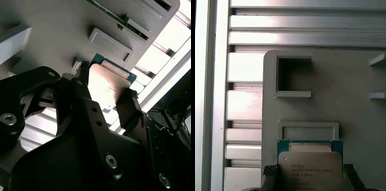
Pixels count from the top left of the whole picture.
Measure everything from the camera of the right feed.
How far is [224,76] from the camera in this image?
0.801 feet

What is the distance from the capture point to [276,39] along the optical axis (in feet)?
0.79

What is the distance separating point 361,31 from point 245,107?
14.5 cm

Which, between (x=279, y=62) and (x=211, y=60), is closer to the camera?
(x=279, y=62)

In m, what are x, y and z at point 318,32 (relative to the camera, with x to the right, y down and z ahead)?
(0.030, -0.066, 0.239)

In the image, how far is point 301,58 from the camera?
0.655 feet

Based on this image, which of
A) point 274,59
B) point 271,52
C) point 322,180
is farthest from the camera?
point 271,52

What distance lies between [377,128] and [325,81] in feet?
0.23

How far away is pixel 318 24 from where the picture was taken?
0.787ft

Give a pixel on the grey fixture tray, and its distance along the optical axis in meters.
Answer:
[372, 132], 0.232 meters

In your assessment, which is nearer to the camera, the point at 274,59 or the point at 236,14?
the point at 274,59

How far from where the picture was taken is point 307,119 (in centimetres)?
23.4

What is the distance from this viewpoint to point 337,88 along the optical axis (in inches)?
9.17

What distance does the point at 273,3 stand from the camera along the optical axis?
241mm

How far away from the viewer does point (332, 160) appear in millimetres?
154

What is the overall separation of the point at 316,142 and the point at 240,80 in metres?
0.12

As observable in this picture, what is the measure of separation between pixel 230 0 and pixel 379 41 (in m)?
0.17

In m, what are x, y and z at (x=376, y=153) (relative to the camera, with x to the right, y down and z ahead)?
(0.086, 0.058, 0.232)
